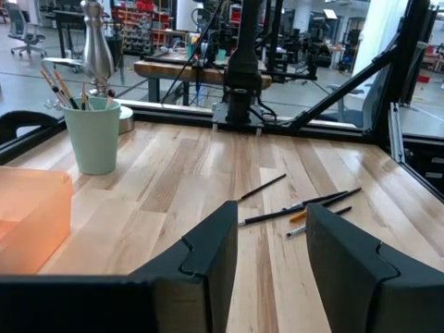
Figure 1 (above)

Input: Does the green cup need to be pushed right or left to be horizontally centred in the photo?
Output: right
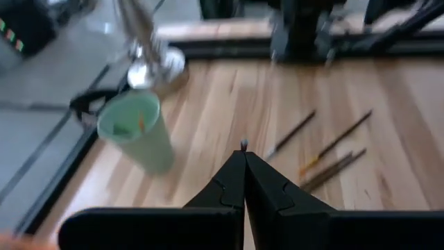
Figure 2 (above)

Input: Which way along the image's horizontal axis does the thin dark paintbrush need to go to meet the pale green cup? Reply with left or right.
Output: left
